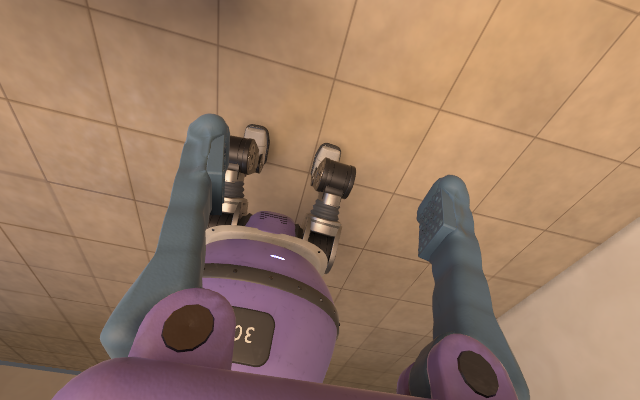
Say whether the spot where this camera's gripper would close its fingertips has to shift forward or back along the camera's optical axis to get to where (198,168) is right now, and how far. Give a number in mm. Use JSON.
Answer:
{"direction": "back", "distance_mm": 42}

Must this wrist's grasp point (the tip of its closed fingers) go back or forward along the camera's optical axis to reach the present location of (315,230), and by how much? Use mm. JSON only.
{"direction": "forward", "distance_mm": 732}

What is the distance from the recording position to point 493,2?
33.96 inches

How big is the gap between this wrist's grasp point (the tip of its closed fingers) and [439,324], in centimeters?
8.1

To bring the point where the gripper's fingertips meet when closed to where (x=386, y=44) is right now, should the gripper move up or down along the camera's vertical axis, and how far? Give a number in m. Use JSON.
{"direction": "up", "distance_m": 0.544}

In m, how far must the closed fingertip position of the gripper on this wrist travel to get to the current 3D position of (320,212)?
0.752

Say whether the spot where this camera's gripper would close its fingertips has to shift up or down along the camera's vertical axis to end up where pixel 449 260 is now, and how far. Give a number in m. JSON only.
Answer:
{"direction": "down", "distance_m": 0.038}

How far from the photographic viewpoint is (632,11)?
0.859 m

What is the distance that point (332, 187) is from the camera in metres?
0.893

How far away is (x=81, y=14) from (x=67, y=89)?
0.335 meters

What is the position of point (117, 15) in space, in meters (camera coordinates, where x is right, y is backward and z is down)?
(-0.718, -0.937, -0.654)

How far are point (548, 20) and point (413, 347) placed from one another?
8.254 ft

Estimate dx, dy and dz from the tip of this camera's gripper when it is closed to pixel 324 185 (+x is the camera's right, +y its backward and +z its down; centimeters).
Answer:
(0.9, -75.4, -3.3)

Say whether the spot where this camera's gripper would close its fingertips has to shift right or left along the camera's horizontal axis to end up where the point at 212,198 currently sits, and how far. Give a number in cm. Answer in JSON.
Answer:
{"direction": "left", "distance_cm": 4.7}

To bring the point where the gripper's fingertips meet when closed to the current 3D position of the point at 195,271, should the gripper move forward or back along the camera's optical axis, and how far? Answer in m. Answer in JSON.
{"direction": "back", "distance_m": 0.069}

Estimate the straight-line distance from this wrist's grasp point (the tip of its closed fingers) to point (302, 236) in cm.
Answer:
76.3

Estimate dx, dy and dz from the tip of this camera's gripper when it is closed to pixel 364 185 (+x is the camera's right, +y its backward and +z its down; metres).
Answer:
(0.219, -1.206, -0.058)

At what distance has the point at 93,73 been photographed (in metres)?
1.065

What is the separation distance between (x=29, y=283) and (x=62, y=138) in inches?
65.09

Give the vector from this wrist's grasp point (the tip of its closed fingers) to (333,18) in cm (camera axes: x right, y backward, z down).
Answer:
(4.0, -77.6, -61.0)
